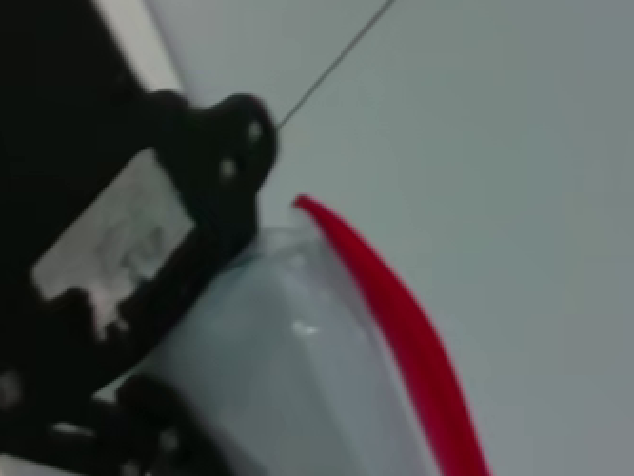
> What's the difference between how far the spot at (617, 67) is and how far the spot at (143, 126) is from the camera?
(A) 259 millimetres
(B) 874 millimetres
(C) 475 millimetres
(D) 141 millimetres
(A)
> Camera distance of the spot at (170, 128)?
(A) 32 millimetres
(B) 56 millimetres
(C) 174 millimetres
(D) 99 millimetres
(C)
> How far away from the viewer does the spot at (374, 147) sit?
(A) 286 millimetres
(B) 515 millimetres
(B)
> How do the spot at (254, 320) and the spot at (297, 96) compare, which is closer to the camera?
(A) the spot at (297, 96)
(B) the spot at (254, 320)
(B)
